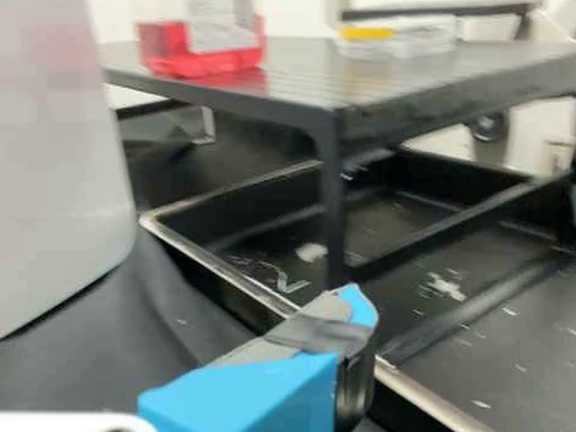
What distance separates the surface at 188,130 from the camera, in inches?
Roughly 31.1 in
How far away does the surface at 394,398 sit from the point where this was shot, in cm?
Roughly 23.0 cm
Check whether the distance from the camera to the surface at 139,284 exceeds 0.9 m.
Nope
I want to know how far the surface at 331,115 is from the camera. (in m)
Roughly 0.230 m
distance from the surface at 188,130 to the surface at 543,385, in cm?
Roughly 61.4 cm
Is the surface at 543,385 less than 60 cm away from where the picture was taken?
Yep
